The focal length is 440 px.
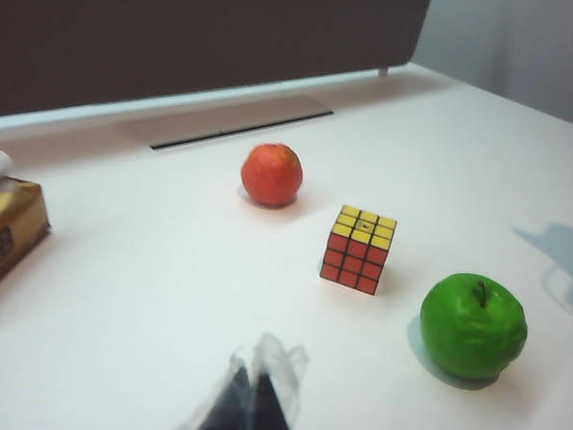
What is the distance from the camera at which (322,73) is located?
92.9cm

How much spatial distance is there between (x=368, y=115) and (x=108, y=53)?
470 mm

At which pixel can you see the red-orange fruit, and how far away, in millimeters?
(272, 174), 499 millimeters

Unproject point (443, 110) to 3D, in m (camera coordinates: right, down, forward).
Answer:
(0.337, -0.225, 0.939)

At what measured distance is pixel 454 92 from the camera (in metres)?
1.058

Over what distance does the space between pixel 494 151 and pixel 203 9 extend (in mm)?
551

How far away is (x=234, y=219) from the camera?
19.88 inches

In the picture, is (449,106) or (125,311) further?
(449,106)

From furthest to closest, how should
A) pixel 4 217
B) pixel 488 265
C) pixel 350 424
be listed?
pixel 488 265 > pixel 4 217 > pixel 350 424

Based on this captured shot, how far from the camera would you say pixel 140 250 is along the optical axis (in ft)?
1.438

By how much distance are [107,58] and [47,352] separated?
1.454 ft

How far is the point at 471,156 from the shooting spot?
0.753m

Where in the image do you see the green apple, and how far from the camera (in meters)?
(474,327), 0.328 meters

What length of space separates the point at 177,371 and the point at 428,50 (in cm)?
137.2

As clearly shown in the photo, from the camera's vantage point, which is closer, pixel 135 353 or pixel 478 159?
pixel 135 353

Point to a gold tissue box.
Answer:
(4,233)

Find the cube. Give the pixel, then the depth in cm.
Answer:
[360,249], 41.0 cm

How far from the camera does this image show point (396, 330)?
400 millimetres

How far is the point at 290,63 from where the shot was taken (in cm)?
85.7

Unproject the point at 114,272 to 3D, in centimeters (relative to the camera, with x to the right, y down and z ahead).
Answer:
(-15.8, 5.3, 40.9)

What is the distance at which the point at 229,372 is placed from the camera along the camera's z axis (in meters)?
0.340
